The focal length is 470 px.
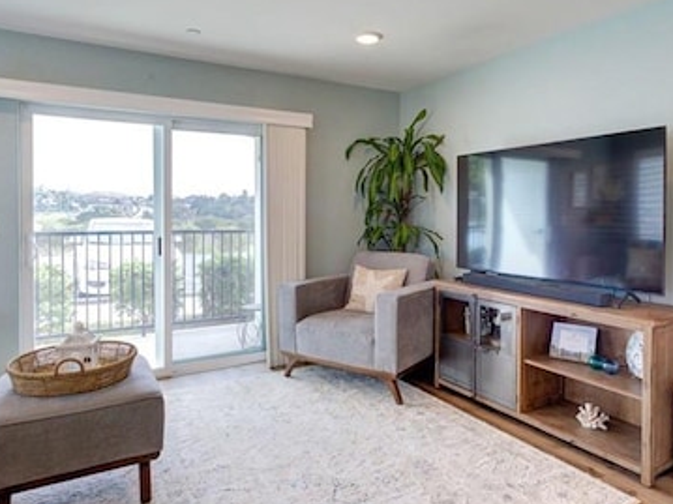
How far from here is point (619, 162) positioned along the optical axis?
2299 millimetres

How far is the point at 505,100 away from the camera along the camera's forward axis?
3.29m

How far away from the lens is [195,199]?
375cm

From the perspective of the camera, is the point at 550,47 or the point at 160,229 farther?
the point at 160,229

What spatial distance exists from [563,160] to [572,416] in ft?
4.77

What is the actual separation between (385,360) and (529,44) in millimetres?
2329

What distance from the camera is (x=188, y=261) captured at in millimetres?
3815

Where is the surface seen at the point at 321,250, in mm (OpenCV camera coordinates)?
(-112, -34, 4152)

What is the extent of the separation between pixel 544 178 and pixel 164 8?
94.2 inches

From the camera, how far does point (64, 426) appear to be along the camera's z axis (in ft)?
6.07

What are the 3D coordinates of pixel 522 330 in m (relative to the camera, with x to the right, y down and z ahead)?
(1.07, 0.44, 2.66)

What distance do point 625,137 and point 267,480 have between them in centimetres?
240

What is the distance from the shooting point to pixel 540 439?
2550 mm

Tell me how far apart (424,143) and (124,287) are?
2649 mm

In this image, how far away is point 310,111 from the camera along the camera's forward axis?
400 cm

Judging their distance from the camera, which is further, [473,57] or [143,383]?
[473,57]

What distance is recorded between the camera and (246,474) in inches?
89.8

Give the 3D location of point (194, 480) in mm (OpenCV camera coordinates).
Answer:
(-633, 1025, 2250)

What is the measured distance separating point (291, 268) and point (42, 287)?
5.71 feet

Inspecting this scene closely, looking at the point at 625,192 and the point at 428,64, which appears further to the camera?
the point at 428,64

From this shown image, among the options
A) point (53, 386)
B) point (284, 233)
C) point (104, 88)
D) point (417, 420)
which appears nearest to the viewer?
point (53, 386)

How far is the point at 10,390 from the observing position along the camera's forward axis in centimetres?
204

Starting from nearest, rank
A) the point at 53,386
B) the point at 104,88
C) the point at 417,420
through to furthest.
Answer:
the point at 53,386 → the point at 417,420 → the point at 104,88
